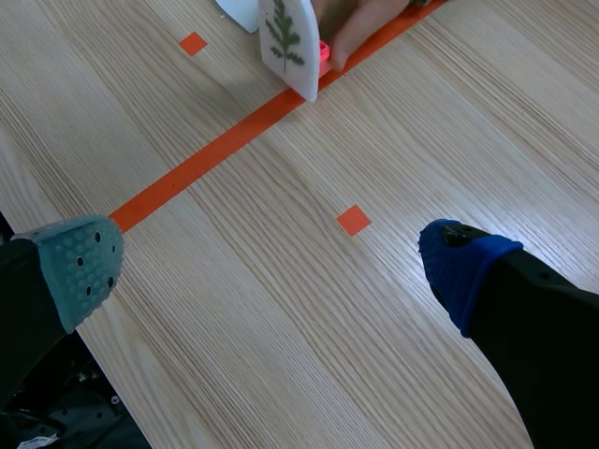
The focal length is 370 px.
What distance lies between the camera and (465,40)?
0.333m

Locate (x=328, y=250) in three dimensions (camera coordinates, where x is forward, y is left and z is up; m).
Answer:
(0.279, -0.018, -0.021)

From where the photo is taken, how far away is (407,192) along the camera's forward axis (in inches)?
11.51

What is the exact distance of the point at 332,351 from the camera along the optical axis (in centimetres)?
25.9

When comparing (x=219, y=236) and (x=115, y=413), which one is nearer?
(x=219, y=236)

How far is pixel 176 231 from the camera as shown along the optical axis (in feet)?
0.924

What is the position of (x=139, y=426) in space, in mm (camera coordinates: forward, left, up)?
(244, 112, -138)

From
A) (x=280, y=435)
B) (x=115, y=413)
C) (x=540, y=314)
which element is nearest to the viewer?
(x=540, y=314)

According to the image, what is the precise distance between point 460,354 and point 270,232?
16.4cm

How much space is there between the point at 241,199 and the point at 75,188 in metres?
0.134

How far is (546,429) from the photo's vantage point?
0.231 feet

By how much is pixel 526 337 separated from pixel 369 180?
0.227 m

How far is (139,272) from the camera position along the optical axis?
0.895 ft

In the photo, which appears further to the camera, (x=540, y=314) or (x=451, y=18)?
(x=451, y=18)

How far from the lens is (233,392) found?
251 millimetres

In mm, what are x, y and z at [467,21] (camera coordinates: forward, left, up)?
(340, -153, 190)

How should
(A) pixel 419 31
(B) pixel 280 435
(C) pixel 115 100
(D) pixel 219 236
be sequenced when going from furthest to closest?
(A) pixel 419 31 → (C) pixel 115 100 → (D) pixel 219 236 → (B) pixel 280 435

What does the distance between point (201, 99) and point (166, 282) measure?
0.515 ft

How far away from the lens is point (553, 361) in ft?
0.227

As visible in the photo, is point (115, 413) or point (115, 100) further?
point (115, 413)

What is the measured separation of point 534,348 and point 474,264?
2.2 cm

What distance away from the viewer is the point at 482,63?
327 mm

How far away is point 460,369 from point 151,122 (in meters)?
0.310
